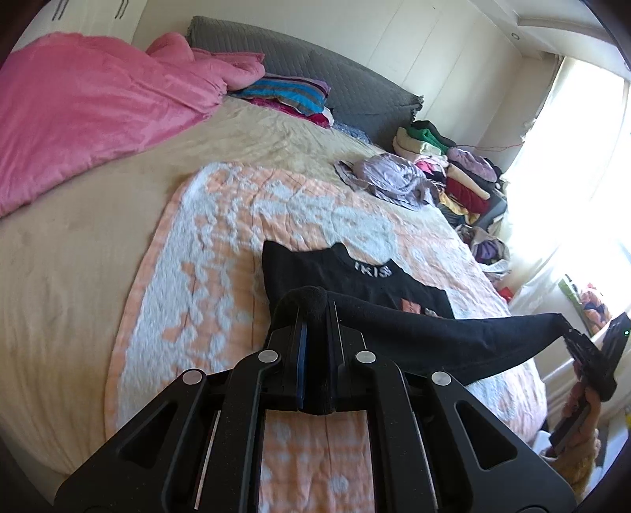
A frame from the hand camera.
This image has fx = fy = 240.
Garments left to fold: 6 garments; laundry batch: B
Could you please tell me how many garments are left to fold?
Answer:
6 garments
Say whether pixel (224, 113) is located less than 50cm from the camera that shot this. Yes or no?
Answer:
no
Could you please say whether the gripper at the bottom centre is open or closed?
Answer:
Closed, pinching fabric
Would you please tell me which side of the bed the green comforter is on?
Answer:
The comforter is pink rather than green, and it is on the left side of the bed.
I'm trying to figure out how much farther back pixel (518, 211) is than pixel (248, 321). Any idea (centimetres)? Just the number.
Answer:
125.7
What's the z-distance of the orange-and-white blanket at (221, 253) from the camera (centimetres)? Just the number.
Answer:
32.7
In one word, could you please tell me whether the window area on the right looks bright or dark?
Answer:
Bright
